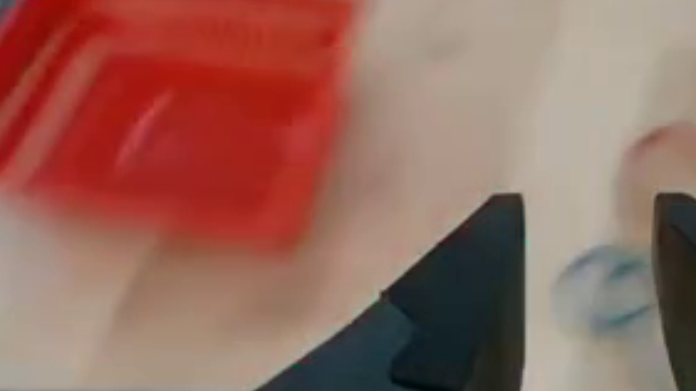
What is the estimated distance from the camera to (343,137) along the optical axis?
37.6 centimetres

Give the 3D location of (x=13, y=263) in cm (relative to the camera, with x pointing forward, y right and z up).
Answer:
(38.4, -13.9, -2.7)

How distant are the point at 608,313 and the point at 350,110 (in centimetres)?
15.1

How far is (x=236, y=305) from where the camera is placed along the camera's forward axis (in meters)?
0.350

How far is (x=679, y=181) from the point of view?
327 millimetres

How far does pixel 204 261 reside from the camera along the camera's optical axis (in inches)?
14.29

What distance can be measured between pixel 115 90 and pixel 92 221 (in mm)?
68

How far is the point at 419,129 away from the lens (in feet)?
1.211

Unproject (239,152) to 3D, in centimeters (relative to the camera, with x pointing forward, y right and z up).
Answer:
(38.2, -4.7, 2.1)

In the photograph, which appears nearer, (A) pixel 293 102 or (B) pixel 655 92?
(B) pixel 655 92

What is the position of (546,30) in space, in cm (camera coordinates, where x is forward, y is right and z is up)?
(37.8, 9.6, 8.0)

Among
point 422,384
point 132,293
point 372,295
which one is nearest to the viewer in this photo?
point 422,384

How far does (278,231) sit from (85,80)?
150 mm

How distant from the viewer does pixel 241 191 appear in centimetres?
37.2

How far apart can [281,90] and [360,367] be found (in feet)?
1.093

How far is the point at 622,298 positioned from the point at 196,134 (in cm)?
20.7

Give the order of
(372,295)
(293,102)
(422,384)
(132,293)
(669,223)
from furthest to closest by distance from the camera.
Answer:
1. (293,102)
2. (132,293)
3. (372,295)
4. (669,223)
5. (422,384)

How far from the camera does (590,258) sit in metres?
0.322

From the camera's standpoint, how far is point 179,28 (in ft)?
1.283

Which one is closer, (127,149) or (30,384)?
(30,384)

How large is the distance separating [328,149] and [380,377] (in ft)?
0.983

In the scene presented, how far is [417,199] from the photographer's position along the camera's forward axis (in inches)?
13.91

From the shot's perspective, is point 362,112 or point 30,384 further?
point 362,112
